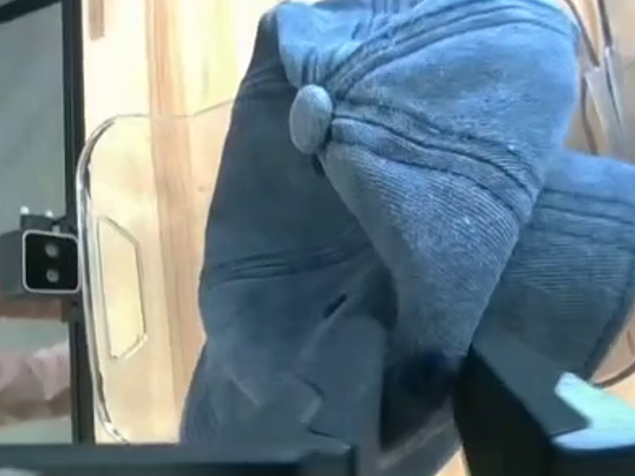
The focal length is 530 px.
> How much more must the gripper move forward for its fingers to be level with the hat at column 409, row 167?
0.4 inches
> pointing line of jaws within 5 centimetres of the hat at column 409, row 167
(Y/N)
Y
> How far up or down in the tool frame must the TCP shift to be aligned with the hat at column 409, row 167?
1.3 inches up
